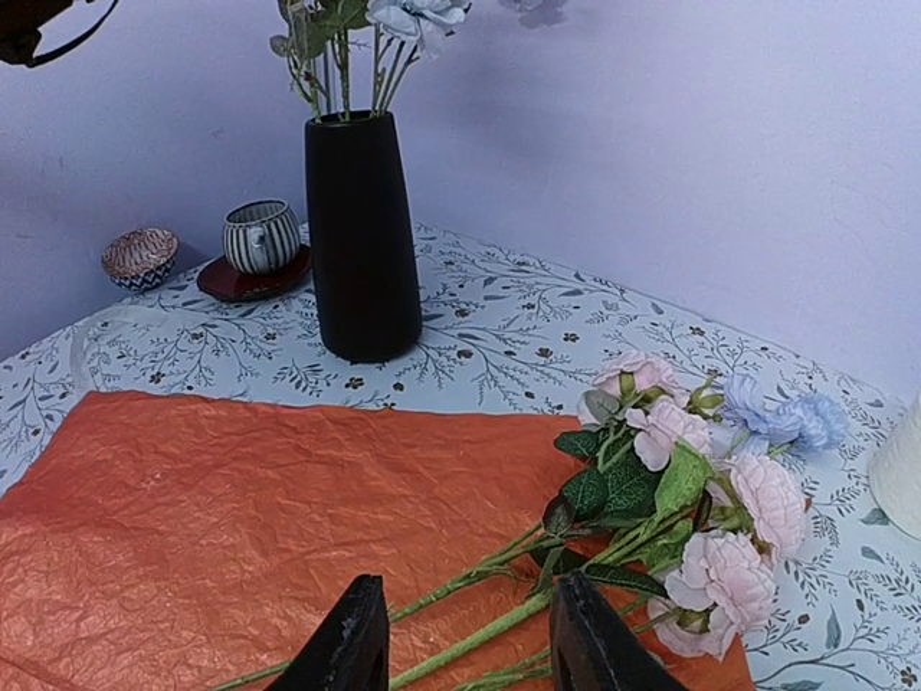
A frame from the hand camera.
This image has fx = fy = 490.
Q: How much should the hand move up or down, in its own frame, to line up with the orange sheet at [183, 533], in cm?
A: Move 14.5 cm down.
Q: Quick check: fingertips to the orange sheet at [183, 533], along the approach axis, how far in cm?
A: Still 13.3 cm.
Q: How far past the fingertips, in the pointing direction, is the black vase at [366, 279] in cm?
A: Roughly 32.0 cm ahead of the tips.
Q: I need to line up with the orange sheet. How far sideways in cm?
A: Best guess: 18.7 cm left.
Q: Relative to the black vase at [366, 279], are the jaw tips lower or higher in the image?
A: In the image, the jaw tips appear lower than the black vase at [366, 279].
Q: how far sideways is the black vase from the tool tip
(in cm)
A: 7.9 cm left, approximately.
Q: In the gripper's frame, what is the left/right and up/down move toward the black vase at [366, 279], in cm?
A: Shift 7.9 cm left and 3.5 cm down.
